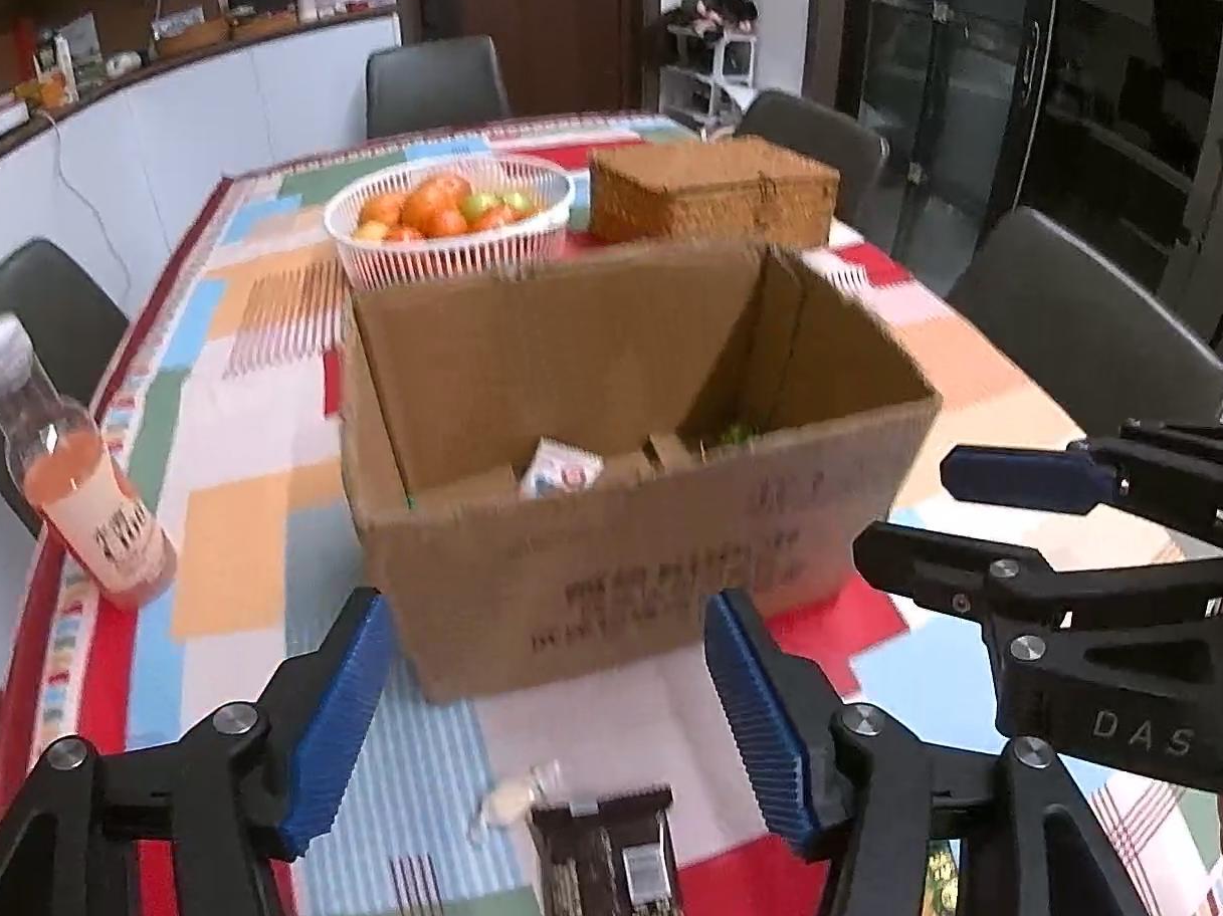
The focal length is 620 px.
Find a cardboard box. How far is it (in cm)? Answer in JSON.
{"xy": [619, 351], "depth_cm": 34.8}
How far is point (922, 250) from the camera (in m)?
1.58
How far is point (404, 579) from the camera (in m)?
0.20
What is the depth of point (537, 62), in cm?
216.2
